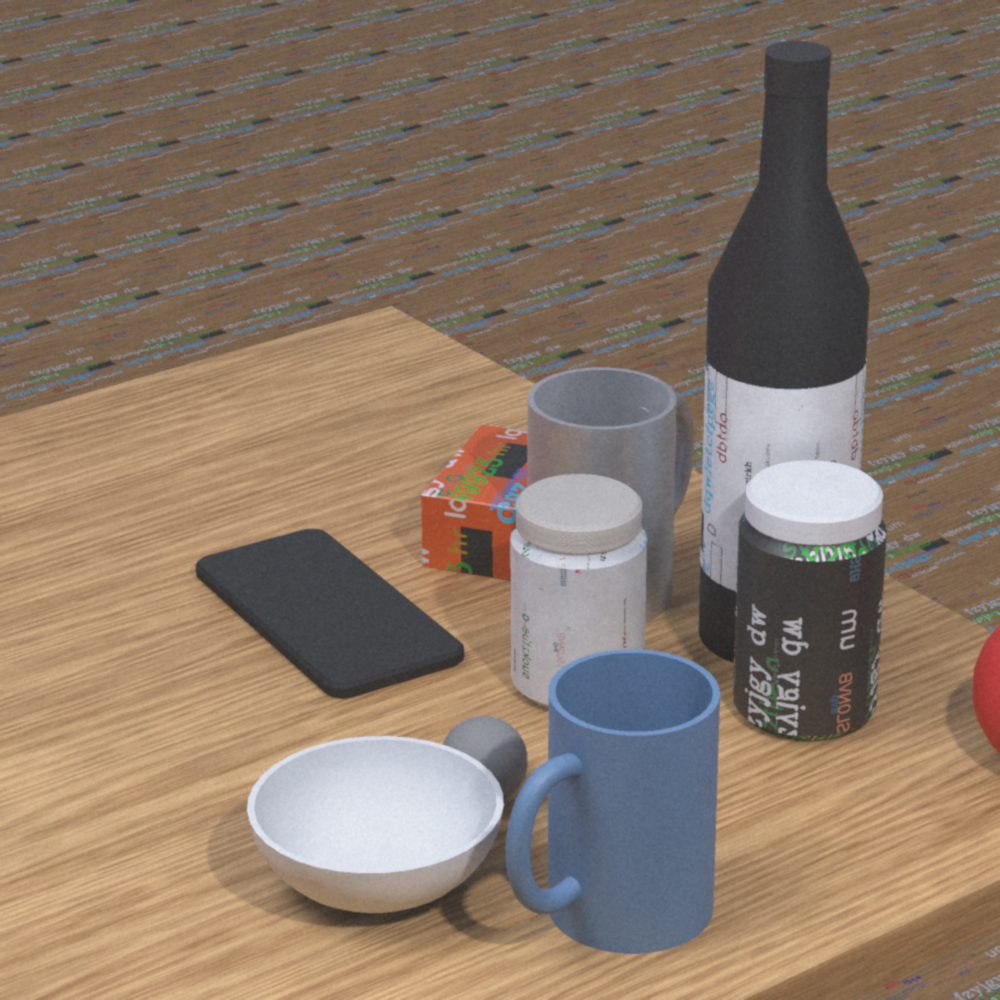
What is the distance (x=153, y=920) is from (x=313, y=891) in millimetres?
74

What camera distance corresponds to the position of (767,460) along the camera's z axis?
1422mm

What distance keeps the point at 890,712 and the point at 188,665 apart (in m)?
0.341

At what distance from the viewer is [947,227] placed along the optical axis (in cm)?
415.3

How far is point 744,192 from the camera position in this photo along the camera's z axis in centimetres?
427.8

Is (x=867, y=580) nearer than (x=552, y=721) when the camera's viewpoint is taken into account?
No

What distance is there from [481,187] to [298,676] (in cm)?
288.3

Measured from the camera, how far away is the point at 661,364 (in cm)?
374.3

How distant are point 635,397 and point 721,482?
99 mm

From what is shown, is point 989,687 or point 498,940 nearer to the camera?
point 498,940

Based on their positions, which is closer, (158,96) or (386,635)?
(386,635)

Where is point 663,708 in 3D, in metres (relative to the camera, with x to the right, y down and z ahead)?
(0.069, 0.088, 1.281)

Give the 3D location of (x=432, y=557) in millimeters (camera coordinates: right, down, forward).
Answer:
(-35, 30, 1565)

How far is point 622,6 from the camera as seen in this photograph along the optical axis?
5.067 metres

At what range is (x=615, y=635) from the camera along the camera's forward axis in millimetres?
1416

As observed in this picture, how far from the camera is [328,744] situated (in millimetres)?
1336

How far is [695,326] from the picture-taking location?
384.9 cm
